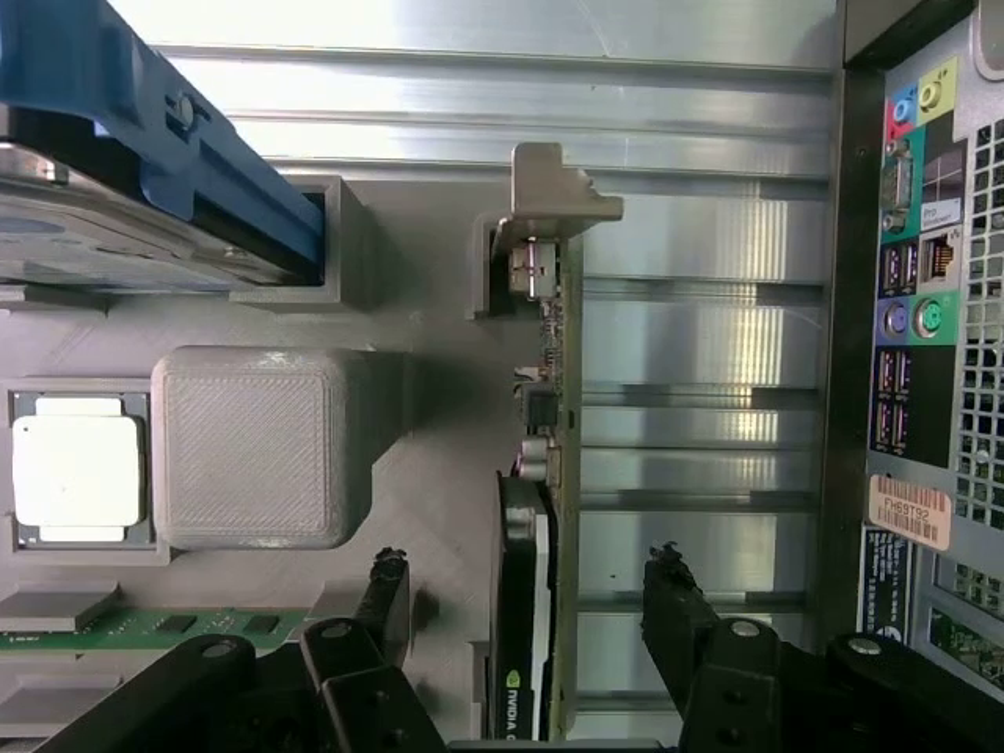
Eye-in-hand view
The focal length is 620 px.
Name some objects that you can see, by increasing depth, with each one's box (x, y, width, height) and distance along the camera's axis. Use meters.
- gray plastic block: [152, 347, 253, 202]; 0.084 m
- gray plastic block: [466, 209, 39, 111]; 0.184 m
- gray plastic block: [229, 177, 147, 137]; 0.192 m
- gray plastic block: [0, 284, 107, 28]; 0.198 m
- gray plastic block: [0, 582, 119, 50]; 0.208 m
- computer processor: [9, 391, 146, 161]; 0.208 m
- gray plastic block: [0, 378, 173, 188]; 0.210 m
- gray plastic block: [0, 675, 122, 64]; 0.214 m

